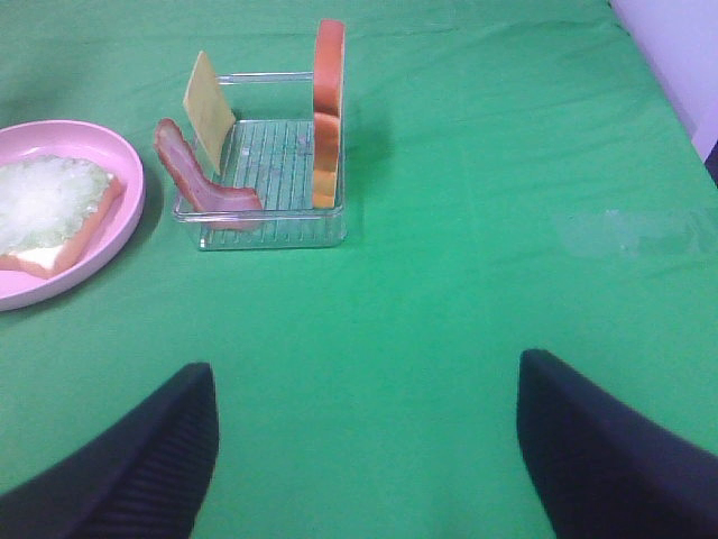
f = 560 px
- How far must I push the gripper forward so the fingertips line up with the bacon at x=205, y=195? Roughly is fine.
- 37 cm
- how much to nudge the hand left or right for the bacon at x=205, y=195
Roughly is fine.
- left 12 cm
